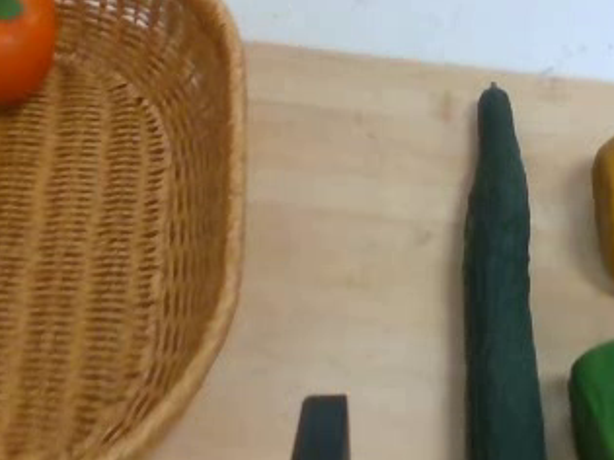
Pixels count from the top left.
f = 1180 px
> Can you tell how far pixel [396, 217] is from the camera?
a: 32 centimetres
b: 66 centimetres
b
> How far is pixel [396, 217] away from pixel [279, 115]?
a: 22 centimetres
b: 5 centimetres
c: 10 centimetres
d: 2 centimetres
c
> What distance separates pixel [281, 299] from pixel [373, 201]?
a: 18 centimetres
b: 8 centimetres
b
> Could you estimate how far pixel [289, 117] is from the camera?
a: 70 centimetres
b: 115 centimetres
a
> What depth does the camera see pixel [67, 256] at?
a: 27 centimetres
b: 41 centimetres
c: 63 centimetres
c
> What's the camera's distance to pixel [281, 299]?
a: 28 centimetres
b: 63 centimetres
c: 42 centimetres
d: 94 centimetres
b
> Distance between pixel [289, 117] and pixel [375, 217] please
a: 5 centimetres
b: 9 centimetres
b
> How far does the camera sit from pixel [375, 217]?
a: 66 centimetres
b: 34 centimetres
a
